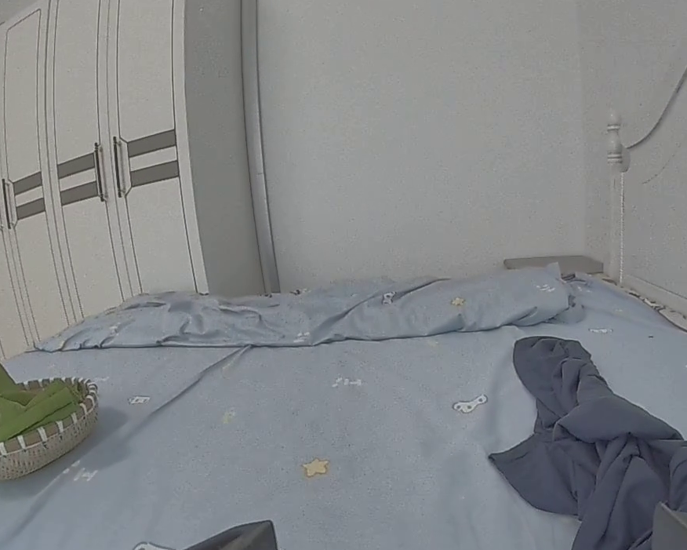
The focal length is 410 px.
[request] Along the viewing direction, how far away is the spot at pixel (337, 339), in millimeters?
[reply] Roughly 924 millimetres.
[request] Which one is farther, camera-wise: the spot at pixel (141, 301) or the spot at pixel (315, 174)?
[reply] The spot at pixel (315, 174).
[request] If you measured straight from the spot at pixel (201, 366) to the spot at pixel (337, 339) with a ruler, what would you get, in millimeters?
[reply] Roughly 305 millimetres.
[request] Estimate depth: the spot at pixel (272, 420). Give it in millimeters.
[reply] Roughly 593 millimetres.
